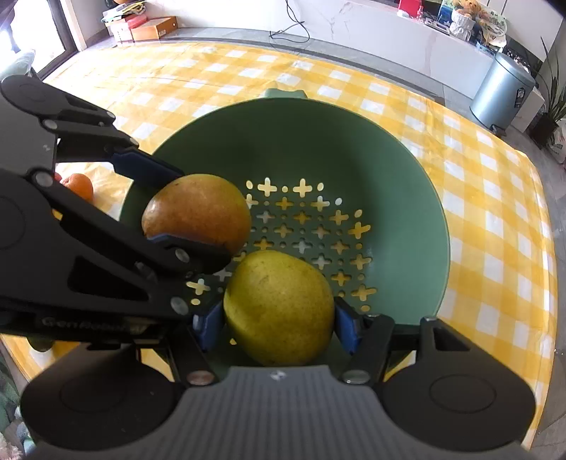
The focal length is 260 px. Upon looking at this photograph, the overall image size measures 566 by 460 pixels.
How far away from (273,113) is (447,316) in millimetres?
222

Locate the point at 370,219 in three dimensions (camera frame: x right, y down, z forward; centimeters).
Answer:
(7.6, -1.6, 21.2)

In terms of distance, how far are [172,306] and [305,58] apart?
1.436 ft

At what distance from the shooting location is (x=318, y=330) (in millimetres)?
109

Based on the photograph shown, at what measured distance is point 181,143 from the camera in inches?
6.77

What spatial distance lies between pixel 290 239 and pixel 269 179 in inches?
2.31

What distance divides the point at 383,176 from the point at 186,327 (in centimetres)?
17.0

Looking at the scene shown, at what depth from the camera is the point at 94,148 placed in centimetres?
10.6

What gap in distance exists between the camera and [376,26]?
1017 mm

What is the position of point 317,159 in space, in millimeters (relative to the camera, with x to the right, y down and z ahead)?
(32, -66, 214)

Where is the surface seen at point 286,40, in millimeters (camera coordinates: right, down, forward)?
(44, -1149, 1228)

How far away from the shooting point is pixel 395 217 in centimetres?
18.5

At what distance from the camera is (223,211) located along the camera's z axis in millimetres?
141

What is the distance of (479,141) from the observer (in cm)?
29.5

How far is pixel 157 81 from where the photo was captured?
13.51 inches

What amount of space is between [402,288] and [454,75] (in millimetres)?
1564

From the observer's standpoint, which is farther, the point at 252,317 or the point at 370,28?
the point at 370,28

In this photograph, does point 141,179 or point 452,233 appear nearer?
point 141,179

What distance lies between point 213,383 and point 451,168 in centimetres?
33.0

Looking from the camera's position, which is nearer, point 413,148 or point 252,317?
point 252,317

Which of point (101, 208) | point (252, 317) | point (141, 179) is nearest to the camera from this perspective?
point (252, 317)

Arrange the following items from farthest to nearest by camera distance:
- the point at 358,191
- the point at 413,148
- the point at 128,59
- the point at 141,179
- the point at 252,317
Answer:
the point at 128,59
the point at 413,148
the point at 358,191
the point at 141,179
the point at 252,317

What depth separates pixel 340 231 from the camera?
0.746 ft
